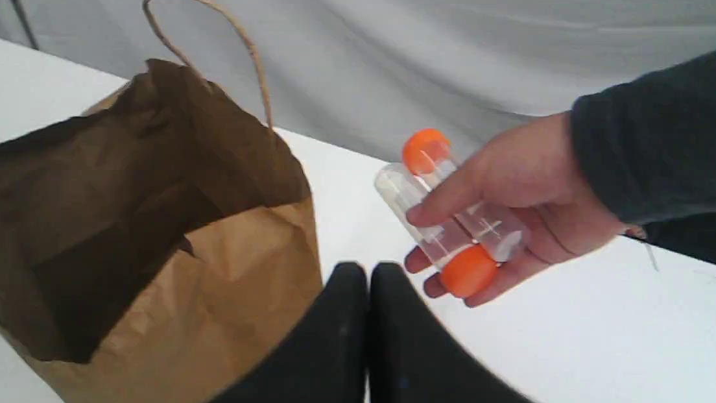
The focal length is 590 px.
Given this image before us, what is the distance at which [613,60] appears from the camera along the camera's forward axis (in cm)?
111.9

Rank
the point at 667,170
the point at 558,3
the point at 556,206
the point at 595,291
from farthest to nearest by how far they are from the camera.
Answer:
the point at 558,3 > the point at 595,291 > the point at 556,206 > the point at 667,170

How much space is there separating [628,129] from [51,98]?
31.31 inches

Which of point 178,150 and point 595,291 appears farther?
point 595,291

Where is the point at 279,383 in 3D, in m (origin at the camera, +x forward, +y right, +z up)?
(0.073, -0.009, -0.022)

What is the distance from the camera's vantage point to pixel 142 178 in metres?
0.483

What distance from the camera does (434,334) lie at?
88mm

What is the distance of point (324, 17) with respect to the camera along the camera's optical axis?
50.69 inches

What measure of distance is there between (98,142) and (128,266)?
5.05 inches

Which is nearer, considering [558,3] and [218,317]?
[218,317]

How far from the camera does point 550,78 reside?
1.207 metres

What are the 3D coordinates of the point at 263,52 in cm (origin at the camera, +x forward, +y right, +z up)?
(141.1, -22.8, 35.9)

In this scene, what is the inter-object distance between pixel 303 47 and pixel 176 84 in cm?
98.2

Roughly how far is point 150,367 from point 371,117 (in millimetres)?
1227

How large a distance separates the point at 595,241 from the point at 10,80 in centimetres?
85.9

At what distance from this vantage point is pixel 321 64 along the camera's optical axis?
140.1 cm

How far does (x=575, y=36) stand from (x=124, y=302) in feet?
3.048

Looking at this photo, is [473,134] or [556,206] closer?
[556,206]

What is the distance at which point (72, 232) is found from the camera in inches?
18.13

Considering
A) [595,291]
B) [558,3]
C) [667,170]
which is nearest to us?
[667,170]

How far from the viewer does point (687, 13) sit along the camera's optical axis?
0.979m

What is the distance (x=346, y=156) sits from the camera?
74.0 cm

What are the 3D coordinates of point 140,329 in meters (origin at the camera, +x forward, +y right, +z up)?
(0.302, -0.108, -0.063)
